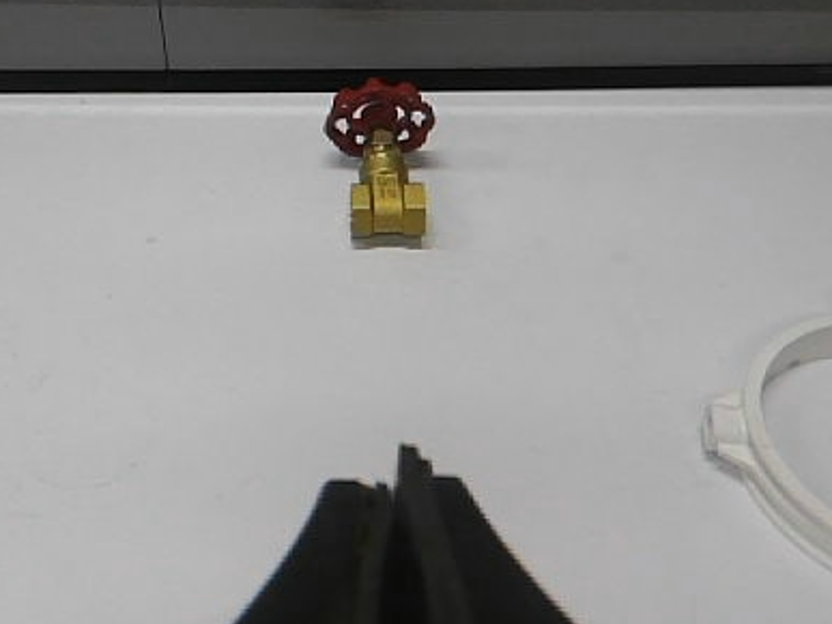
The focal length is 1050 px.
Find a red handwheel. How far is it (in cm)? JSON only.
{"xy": [375, 106], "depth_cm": 49.4}
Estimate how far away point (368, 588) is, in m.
0.10
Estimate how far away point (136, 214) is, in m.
0.49
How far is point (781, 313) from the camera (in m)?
0.46
